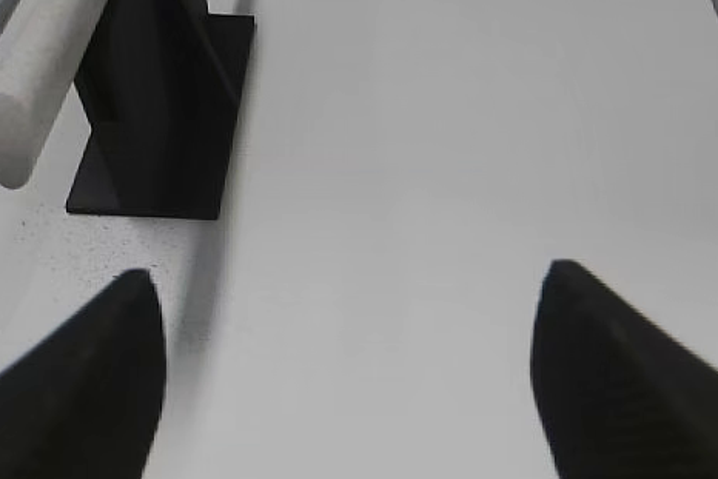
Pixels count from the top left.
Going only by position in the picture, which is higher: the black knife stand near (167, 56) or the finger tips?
the black knife stand near (167, 56)
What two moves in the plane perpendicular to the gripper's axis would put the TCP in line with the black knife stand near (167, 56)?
90 millimetres to the left, then 35 millimetres down
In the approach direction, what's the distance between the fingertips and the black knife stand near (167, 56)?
276 millimetres
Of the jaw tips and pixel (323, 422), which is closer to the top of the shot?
the jaw tips
